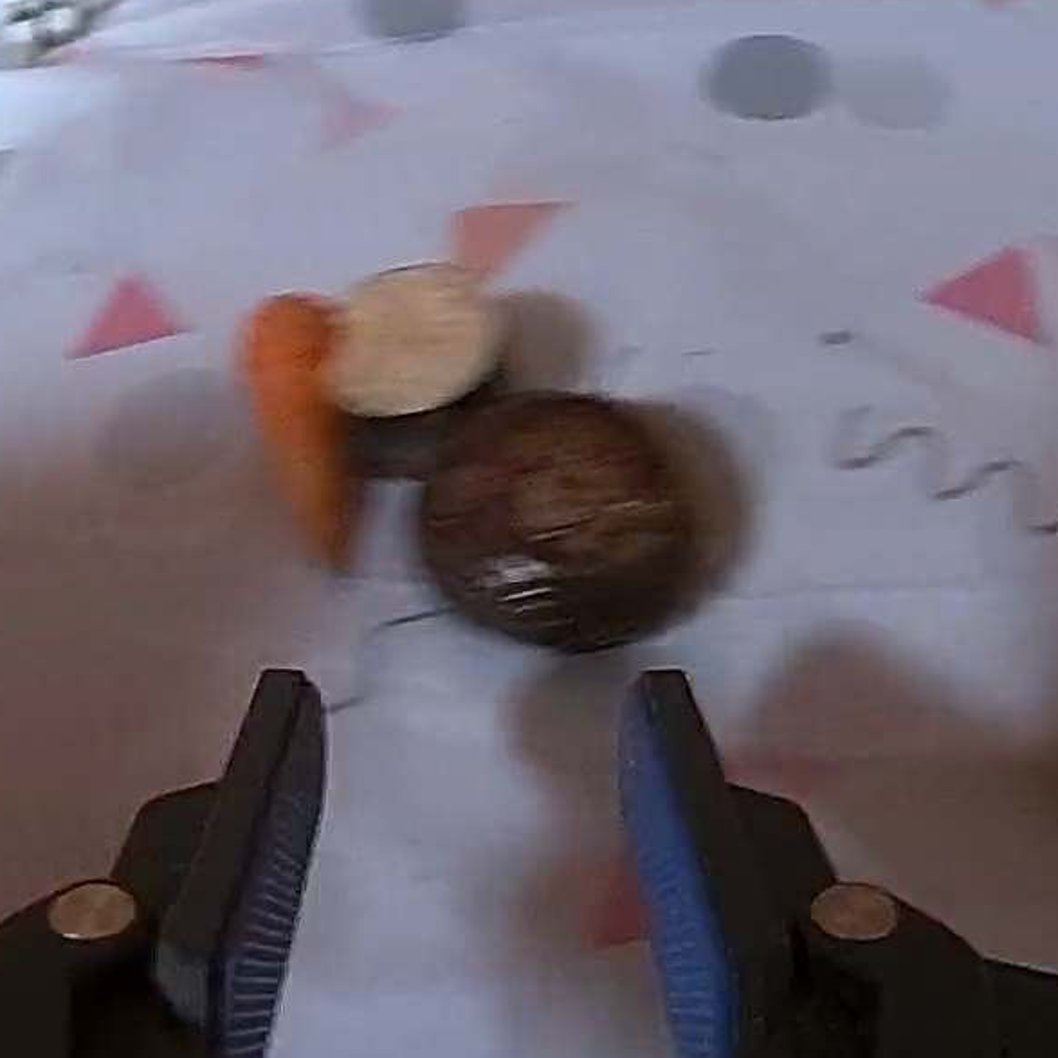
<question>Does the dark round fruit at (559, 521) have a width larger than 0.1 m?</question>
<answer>No.</answer>
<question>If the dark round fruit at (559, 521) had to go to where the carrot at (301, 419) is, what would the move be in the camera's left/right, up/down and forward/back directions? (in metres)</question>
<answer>0.042 m left; 0.014 m up; 0.036 m forward.</answer>
